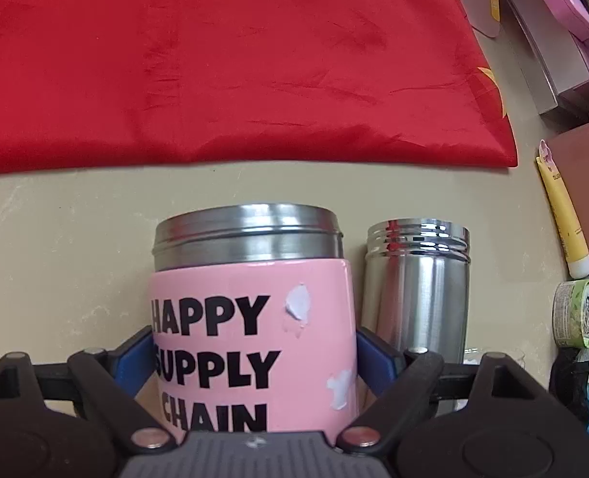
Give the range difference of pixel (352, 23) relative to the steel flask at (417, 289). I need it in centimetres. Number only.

6.4

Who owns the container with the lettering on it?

The photo can't tell me that.

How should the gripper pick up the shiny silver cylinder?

Close the jaws gently around its smooth upright sides and lift it straight up, since polished metal can slip.

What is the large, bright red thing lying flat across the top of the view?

It is a piece of red fabric with a smooth, slightly creased surface.

